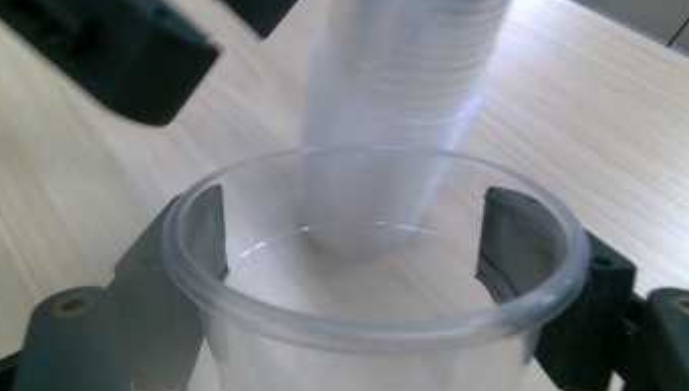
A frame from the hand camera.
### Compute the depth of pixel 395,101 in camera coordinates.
0.153m

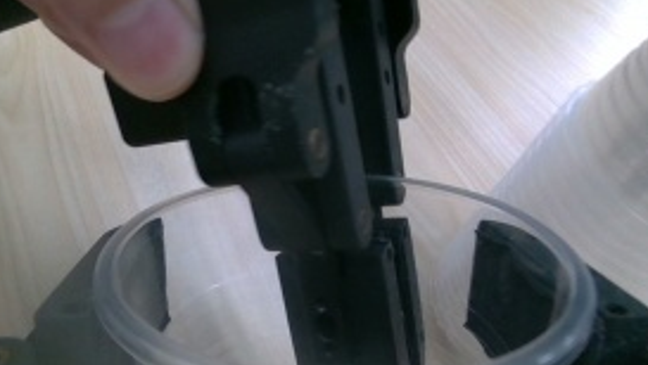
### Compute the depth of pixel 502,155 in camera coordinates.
0.290m

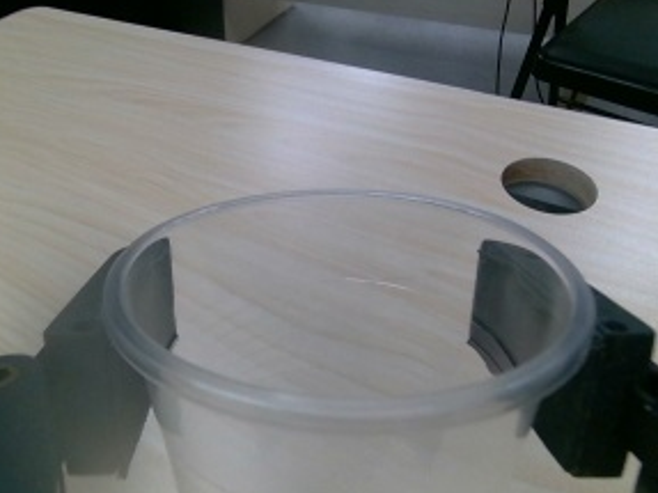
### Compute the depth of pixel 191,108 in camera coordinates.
0.351m

